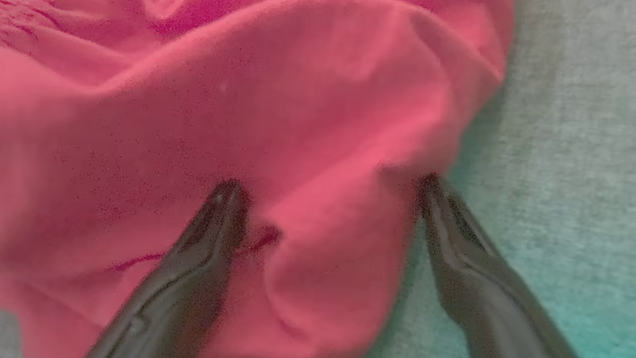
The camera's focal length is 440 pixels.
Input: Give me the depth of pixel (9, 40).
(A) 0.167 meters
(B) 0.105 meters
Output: (B) 0.105 meters
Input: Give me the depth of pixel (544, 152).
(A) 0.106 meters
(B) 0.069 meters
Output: (A) 0.106 meters
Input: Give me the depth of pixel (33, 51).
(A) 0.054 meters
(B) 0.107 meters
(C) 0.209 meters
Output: (B) 0.107 meters
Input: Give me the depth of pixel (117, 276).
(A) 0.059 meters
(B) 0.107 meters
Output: (B) 0.107 meters
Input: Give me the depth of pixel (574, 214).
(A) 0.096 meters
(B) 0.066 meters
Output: (A) 0.096 meters
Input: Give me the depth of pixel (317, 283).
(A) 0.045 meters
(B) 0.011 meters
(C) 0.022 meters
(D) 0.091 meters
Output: (D) 0.091 meters
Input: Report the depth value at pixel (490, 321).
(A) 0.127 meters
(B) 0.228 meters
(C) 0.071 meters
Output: (C) 0.071 meters
